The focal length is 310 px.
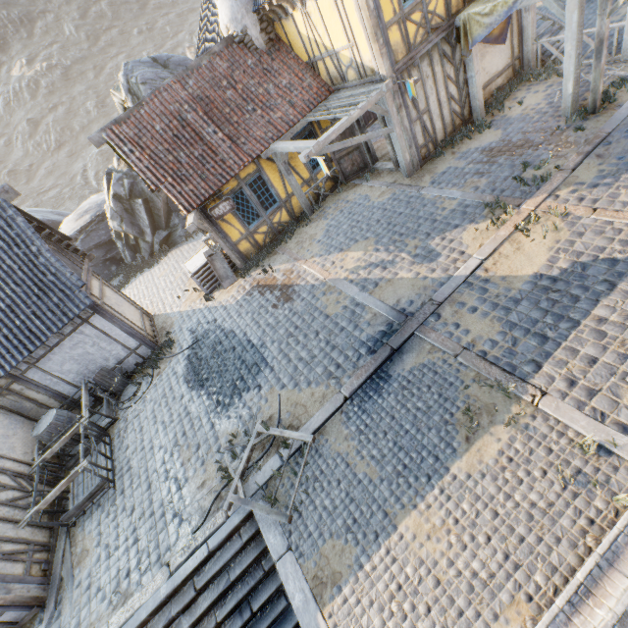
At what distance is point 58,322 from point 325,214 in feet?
29.9

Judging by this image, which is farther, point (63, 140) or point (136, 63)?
point (63, 140)

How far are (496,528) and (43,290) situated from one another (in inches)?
456

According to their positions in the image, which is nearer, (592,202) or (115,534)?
(592,202)

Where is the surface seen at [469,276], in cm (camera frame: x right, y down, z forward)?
(344, -83, 694)

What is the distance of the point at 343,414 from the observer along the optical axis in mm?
6332

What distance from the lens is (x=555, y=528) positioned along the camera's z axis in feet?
12.9

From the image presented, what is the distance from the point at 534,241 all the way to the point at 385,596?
6990mm

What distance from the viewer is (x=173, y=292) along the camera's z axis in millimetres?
14133

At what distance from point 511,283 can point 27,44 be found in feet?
378

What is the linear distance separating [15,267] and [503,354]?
40.3 ft

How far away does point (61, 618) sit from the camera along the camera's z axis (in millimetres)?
6465

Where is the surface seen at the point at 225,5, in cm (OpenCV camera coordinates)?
(-286, -994, 1012)

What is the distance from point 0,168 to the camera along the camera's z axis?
53.1 m

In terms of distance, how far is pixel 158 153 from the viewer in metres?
10.1

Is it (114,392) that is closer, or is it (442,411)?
(442,411)

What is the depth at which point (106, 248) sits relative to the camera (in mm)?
20172

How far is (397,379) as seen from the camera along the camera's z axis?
20.5 feet

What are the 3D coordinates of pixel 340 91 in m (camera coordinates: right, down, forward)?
(0.89, -7.36, 10.40)

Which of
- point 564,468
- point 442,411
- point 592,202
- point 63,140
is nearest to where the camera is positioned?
point 564,468

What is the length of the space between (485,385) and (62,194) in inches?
2199

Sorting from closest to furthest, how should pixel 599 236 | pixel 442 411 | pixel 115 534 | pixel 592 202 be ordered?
pixel 442 411, pixel 599 236, pixel 592 202, pixel 115 534

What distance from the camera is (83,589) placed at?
6648mm
